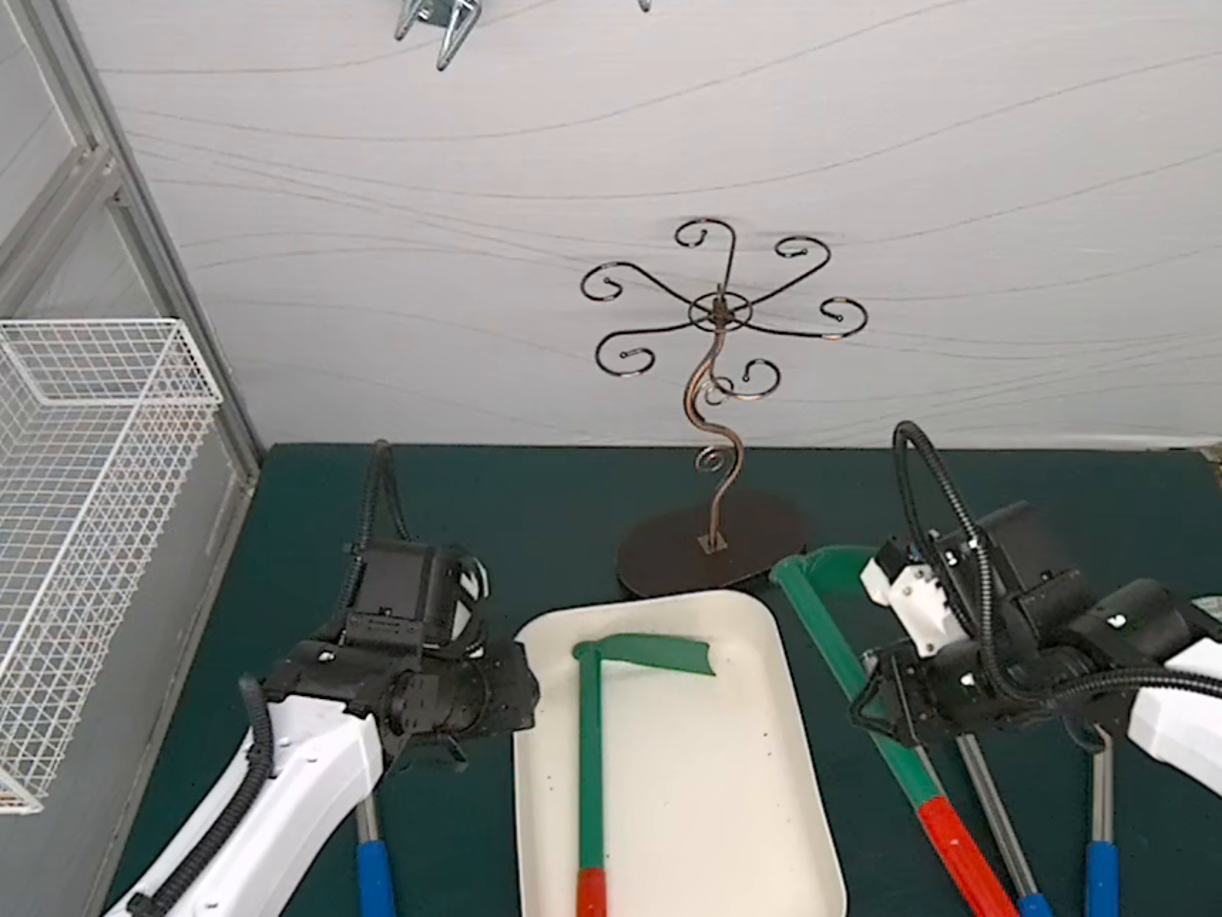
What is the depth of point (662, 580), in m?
1.10
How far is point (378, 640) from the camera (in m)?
0.66
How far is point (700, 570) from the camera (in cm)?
113.2
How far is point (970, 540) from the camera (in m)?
0.63
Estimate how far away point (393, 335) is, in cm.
113.7
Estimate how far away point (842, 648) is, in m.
0.82
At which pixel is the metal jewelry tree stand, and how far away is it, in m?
(717, 308), 0.909 m
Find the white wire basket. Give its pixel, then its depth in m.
(24, 479), 0.777 m
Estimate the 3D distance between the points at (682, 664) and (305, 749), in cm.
53.1
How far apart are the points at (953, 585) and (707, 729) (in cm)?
41.4
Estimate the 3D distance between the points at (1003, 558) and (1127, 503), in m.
0.66
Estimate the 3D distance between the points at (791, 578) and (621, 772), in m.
0.26
